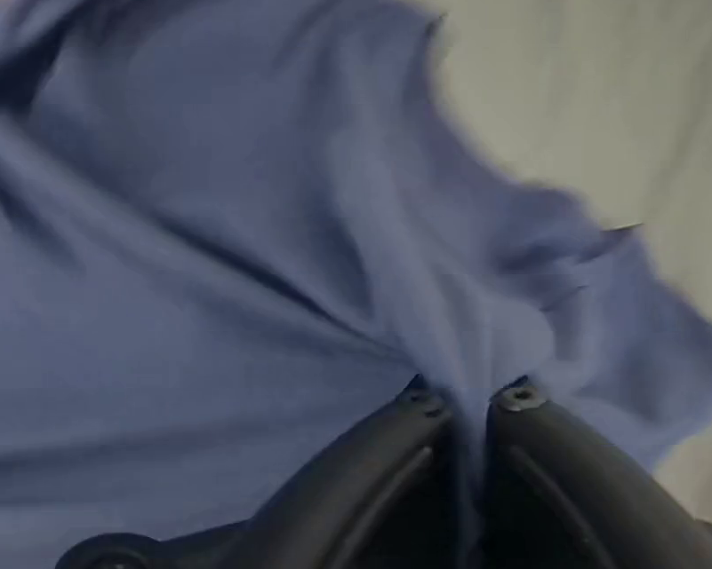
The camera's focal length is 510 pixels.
(1) How far off is the point at (520, 114) from whoever took this picture?
Solution: 9.6 inches, roughly.
(2) From the camera's point of view, which is nearer: the point at (406, 42) or the point at (81, 118)?
Solution: The closer one is the point at (81, 118).
(3) In terms of depth, which comes first from the camera: the point at (563, 557) or the point at (350, 369)?
Solution: The point at (563, 557) is closer.
(4) Between the point at (355, 29) and the point at (322, 376), which is nearer the lens?
Solution: The point at (322, 376) is closer to the camera.
(5) Estimate the distance that separates the point at (355, 29) and the point at (520, 114).
Solution: Somewhere around 3.8 inches.
